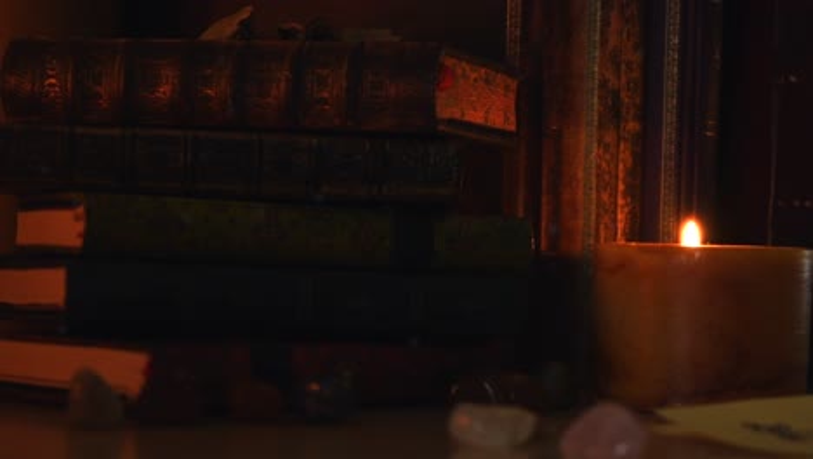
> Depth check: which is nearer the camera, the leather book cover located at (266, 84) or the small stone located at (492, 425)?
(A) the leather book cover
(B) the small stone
B
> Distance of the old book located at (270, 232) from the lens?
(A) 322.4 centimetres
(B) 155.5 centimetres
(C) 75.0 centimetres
C
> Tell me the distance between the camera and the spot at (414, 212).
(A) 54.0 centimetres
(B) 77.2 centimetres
B
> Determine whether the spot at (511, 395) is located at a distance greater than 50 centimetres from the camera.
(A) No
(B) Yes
B
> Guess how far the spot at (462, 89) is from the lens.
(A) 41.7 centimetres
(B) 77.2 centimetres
B
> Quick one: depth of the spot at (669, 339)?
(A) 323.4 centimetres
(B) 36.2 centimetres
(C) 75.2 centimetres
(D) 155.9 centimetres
C
